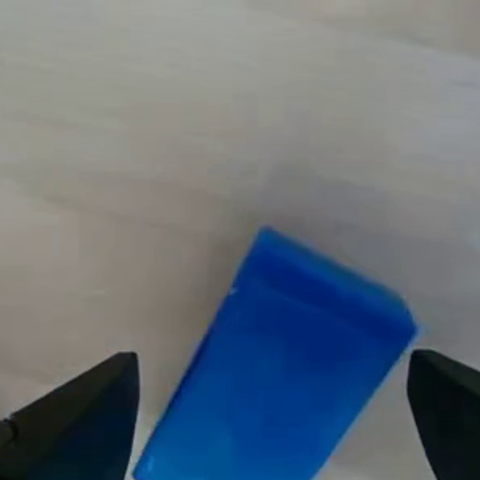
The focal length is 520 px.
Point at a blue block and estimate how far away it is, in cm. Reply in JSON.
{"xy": [275, 378], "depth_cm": 10.5}
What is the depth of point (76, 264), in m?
0.12
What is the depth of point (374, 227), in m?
0.11
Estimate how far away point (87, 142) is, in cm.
11.0
